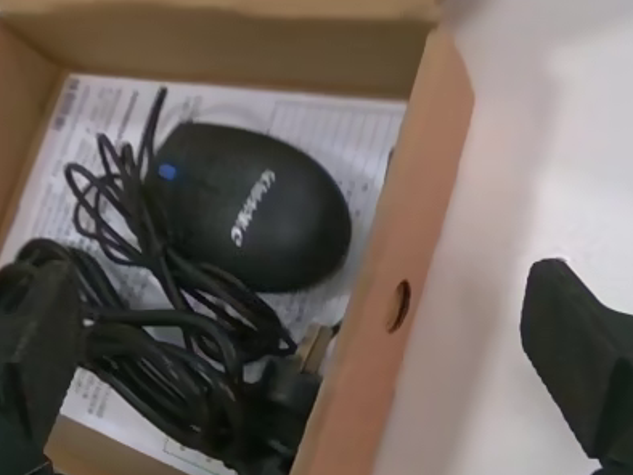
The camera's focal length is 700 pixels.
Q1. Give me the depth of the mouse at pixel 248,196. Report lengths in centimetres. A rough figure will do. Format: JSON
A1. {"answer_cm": 26}

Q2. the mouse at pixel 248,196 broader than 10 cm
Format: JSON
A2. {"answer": false}

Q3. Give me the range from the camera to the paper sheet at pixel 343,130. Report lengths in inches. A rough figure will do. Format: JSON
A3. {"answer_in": 11}

